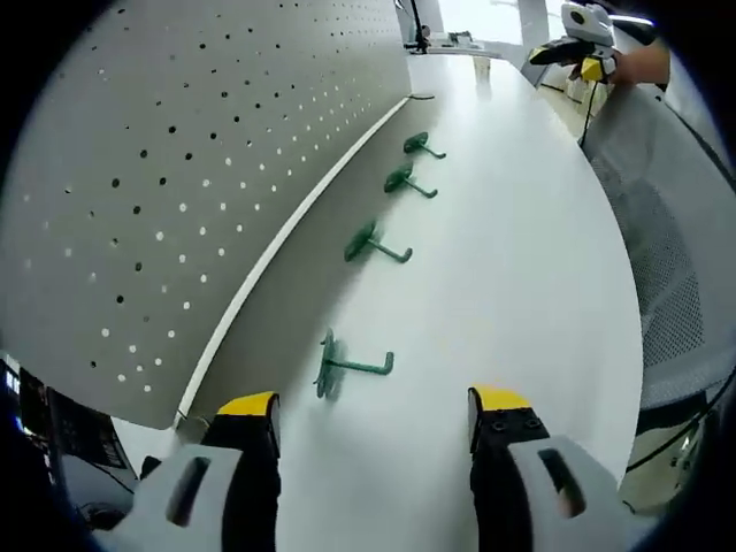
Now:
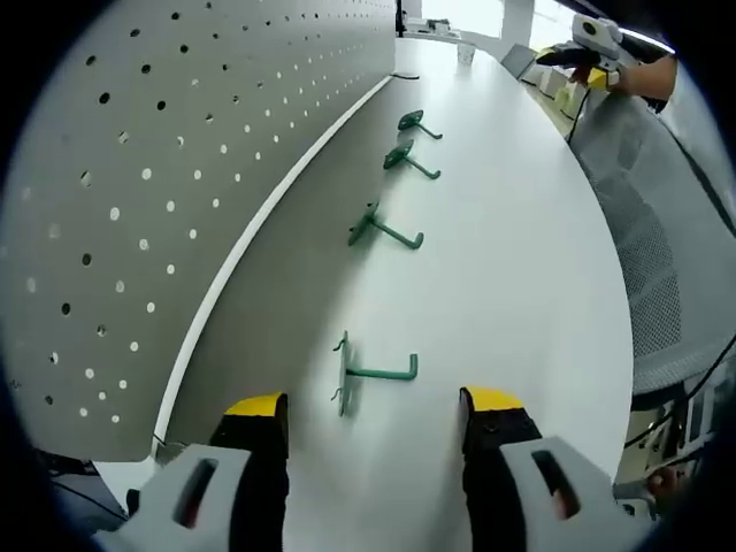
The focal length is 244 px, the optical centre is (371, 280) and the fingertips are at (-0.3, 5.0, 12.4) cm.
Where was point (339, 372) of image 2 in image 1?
[320, 362]
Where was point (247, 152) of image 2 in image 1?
[264, 186]
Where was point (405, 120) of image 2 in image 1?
[409, 143]
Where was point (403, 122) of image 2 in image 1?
[407, 145]
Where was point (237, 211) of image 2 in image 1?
[258, 234]
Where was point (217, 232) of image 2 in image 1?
[241, 252]
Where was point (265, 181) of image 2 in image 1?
[281, 210]
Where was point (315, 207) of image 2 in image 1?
[323, 230]
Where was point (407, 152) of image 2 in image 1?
[408, 174]
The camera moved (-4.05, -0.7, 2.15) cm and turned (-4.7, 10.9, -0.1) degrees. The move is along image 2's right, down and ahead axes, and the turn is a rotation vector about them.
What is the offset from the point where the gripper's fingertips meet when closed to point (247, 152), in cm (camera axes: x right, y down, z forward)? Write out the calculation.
Match in image 1: (264, 186)
Lens distortion: too large to triangulate
Estimated depth: about 14.0 cm
Right of the camera: about -8.9 cm
Down from the camera: about -9.1 cm
Offset = (right, down, depth) - fingertips = (-8.9, -9.1, 14.0) - (-0.3, 5.0, 12.4) = (-8.6, -14.1, 1.6) cm
Between the fingers? no
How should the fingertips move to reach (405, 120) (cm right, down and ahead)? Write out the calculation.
Match in image 1: (409, 143)
Lens distortion: large, but it mostly cancels out here
Without the rotation = (409, 143) rotated by (4.7, -10.9, 0.1) degrees = (363, 117)
Parallax in x = 363 - 405 = -42 px
Pixels from centre = 363 - 371 = -8 px
Depth = (focal length * move right - pixels from centre * move ahead) / parallax = (244 * (-4.05) - (-8) * 2.15) / (-42) = (-988.2 - (-17.2)) / (-42) = -971 / (-42) = 23.1 cm
Right of the camera: about 3.8 cm
Down from the camera: about -18.2 cm
Offset = (right, down, depth) - fingertips = (3.8, -18.2, 23.1) - (-0.3, 5.0, 12.4) = (4.1, -23.2, 10.7) cm
Between the fingers? no
